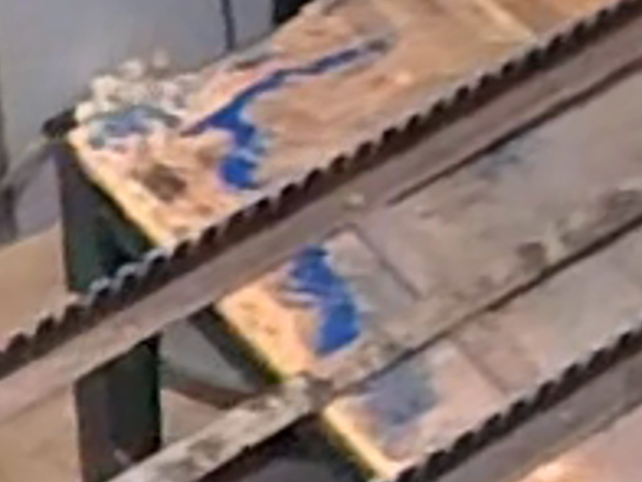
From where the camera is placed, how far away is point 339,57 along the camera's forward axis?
3.364 ft

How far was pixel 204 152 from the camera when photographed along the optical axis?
3.187ft

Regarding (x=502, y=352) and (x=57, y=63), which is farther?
(x=57, y=63)

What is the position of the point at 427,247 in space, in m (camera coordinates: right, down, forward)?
(0.052, 0.003, 0.935)

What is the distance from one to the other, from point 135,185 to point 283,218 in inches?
3.25

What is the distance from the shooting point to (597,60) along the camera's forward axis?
3.303 feet

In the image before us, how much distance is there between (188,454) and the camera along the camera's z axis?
82.1cm

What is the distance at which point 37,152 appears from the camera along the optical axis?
1.909 meters

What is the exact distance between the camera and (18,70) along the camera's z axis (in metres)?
1.842

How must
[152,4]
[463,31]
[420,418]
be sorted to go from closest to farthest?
1. [420,418]
2. [463,31]
3. [152,4]

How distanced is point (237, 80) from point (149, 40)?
899 millimetres

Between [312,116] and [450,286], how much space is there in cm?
14.4

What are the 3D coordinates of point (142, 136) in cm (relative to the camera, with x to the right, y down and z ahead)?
(-9.3, -5.5, 96.9)

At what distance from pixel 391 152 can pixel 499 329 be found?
4.55 inches

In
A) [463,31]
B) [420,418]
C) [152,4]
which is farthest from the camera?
[152,4]

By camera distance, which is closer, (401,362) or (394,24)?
(401,362)

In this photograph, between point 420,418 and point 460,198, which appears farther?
point 460,198

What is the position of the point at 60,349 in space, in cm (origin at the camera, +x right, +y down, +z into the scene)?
(-12.1, 5.0, 86.0)

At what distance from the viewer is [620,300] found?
0.918 metres

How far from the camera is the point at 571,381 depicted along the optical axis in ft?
2.774

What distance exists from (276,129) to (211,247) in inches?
4.51

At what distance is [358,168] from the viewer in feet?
3.077
